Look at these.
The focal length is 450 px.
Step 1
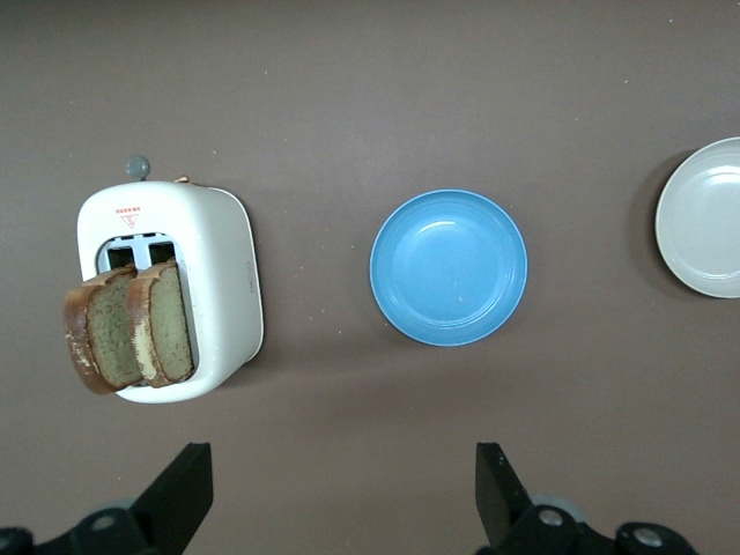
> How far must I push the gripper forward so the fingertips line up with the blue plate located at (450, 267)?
~42.2 cm
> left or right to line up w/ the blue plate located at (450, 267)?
right
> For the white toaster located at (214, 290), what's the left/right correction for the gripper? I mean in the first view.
14.9 cm left
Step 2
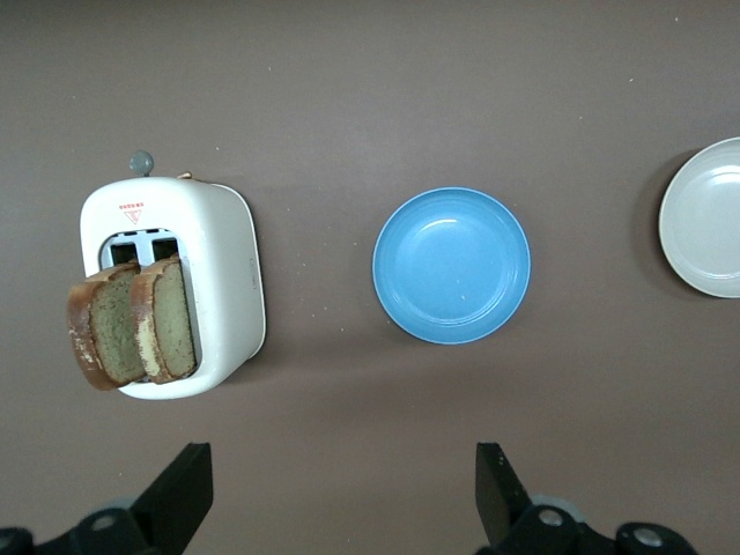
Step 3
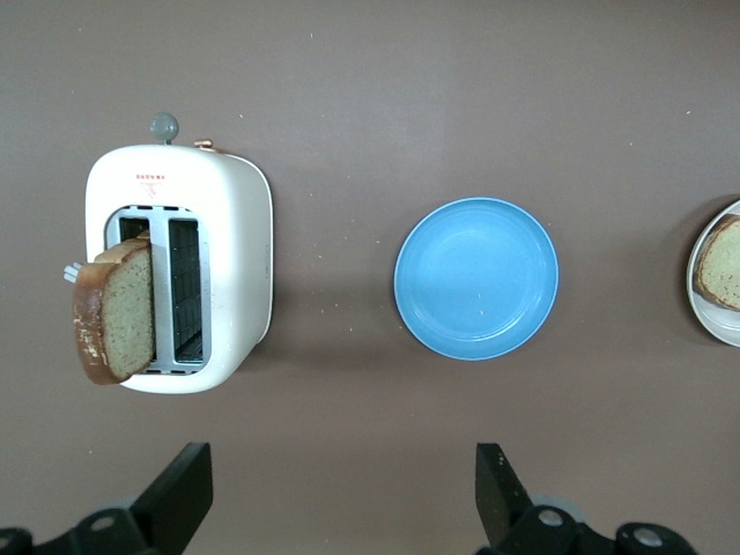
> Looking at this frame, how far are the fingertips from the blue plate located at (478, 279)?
~41.9 cm
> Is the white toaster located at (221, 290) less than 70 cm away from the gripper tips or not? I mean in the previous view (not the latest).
yep
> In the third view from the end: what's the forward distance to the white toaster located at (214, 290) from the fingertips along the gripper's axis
~28.7 cm
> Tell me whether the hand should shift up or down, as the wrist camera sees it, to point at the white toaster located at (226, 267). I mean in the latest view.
up
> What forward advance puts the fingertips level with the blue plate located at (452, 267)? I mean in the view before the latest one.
~42.1 cm
